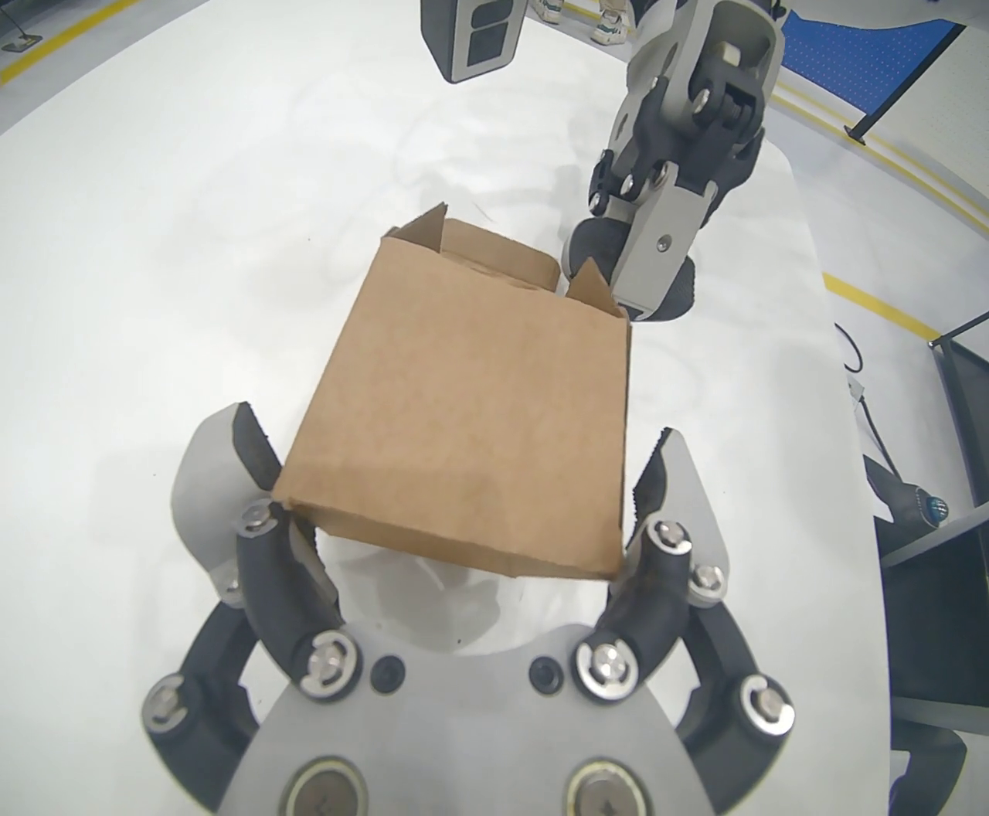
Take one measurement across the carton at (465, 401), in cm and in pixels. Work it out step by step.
Real size: about 8.3 cm
Opposite edges: (335, 347), (624, 468)
Apparent size = sqrt((624 - 335)^2 + (468 - 347)^2) = 313 px
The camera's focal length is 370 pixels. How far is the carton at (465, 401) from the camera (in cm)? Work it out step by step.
Distance from the camera = focal length * real size / apparent size = 370 * 8.3 / 313 = 9.8 cm
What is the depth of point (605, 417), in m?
0.105
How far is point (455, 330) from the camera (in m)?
0.103
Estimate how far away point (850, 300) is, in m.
1.311
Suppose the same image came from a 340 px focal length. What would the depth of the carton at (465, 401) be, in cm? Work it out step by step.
Distance from the camera = focal length * real size / apparent size = 340 * 8.3 / 313 = 9.0 cm
